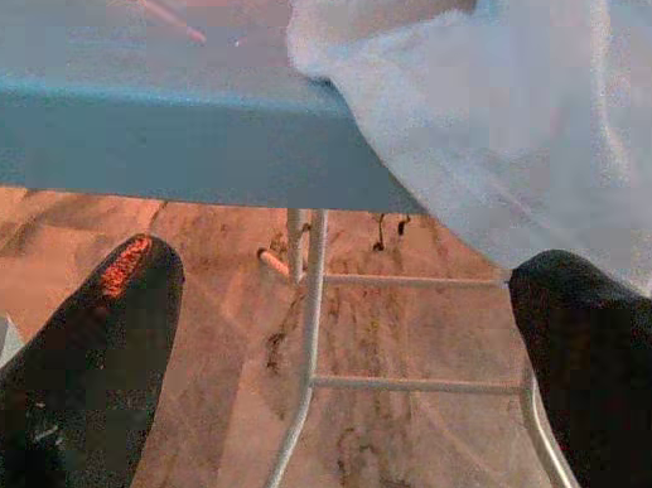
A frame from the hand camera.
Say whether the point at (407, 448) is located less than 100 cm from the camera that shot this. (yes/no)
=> yes
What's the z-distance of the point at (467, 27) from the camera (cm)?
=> 13.6
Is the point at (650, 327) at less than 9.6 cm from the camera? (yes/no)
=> yes
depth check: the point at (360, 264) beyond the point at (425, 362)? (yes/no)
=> yes
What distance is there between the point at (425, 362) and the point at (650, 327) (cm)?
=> 93.7
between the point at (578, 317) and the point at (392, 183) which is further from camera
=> point at (392, 183)
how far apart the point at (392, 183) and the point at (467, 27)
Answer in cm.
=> 4.8
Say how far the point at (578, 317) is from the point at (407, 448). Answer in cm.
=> 84.5
